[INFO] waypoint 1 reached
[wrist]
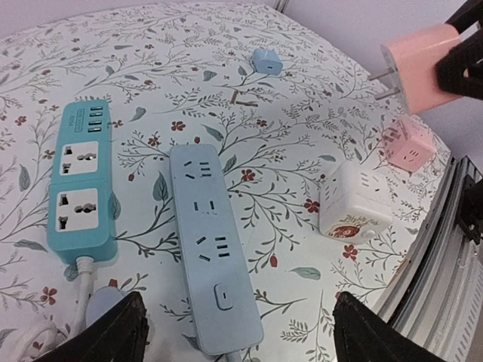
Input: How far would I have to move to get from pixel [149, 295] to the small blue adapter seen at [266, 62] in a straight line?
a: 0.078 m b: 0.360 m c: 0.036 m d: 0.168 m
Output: b
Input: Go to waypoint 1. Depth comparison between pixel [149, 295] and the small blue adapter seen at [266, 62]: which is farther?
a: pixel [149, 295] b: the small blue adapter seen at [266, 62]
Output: b
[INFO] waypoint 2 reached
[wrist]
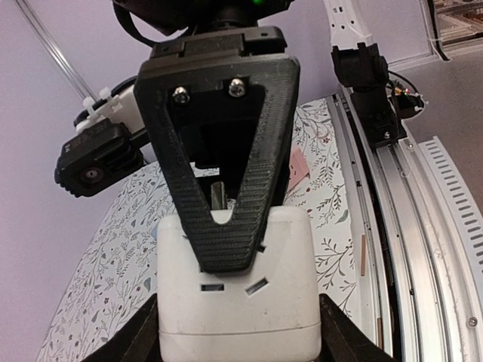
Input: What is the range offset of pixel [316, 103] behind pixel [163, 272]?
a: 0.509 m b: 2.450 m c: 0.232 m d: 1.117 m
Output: a
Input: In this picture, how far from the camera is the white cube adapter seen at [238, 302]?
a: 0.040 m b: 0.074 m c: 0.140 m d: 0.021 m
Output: b
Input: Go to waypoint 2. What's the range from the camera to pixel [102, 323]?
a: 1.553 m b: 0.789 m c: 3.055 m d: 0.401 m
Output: d
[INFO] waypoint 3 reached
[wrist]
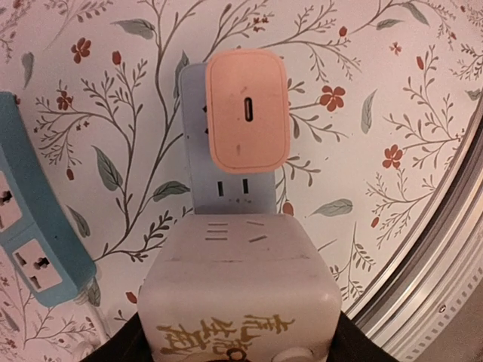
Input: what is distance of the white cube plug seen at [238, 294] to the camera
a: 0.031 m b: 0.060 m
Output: b
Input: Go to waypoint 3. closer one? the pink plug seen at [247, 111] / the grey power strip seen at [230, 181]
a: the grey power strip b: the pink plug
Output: b
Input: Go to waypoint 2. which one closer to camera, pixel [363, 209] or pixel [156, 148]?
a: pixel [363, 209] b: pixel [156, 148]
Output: b
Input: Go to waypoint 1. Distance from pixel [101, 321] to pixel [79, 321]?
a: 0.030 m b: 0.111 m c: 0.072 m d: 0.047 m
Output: b
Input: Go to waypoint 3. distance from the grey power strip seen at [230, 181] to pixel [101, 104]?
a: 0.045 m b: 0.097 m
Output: b
